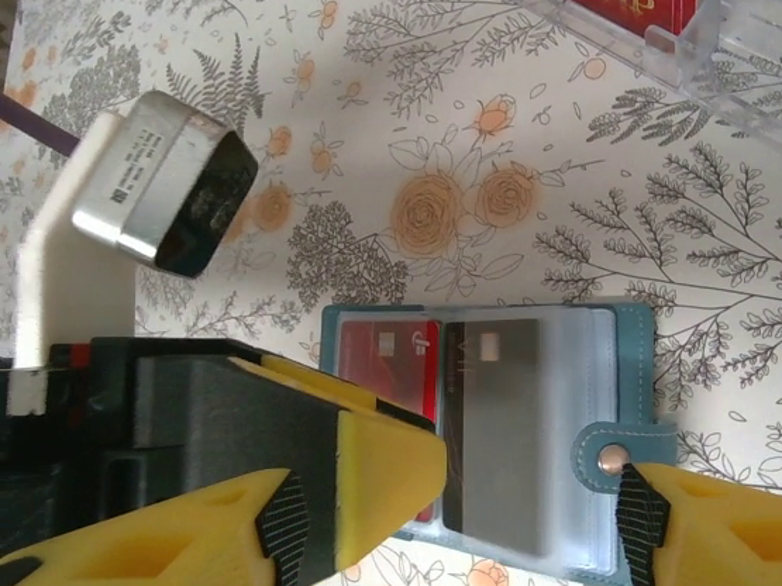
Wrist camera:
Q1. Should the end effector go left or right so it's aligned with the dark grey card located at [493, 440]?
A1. Right

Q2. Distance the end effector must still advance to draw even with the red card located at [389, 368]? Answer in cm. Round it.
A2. 14 centimeters

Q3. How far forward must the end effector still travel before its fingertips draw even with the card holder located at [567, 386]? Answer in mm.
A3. 102 millimeters

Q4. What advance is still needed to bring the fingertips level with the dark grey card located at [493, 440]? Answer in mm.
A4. 104 millimeters

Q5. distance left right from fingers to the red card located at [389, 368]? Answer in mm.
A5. 30 millimeters to the left

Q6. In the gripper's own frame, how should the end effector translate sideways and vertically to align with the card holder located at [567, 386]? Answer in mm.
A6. 42 millimeters to the right, then 52 millimeters down

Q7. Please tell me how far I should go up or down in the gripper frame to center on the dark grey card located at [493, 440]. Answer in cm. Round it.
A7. 8 centimeters down

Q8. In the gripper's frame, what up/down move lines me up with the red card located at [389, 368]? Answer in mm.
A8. 69 millimeters down

